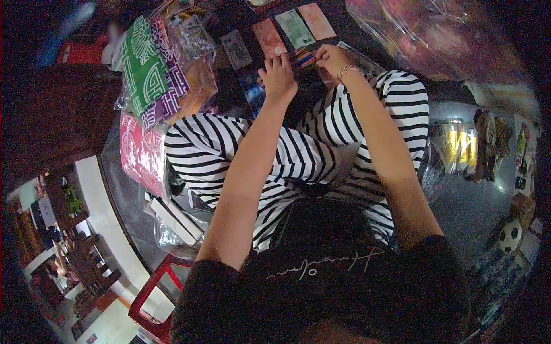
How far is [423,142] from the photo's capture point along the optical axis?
0.279 m

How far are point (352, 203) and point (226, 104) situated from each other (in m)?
0.412

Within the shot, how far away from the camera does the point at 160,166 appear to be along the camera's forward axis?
504 mm

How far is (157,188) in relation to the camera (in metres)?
0.563

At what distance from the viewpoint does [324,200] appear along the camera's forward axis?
371 millimetres

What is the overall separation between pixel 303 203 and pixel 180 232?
64.8 cm

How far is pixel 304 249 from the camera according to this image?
12.58 inches

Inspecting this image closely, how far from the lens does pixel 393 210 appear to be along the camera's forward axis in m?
0.240

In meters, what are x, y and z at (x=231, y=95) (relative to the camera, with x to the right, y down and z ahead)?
(-0.132, -0.231, 0.453)

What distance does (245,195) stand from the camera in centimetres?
29.5

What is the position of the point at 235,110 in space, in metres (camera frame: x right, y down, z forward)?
(-0.118, -0.188, 0.466)

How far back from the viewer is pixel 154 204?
674mm

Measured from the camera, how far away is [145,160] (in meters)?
0.514

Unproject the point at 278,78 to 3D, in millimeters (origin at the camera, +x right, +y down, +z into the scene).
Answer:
(1, -219, 351)
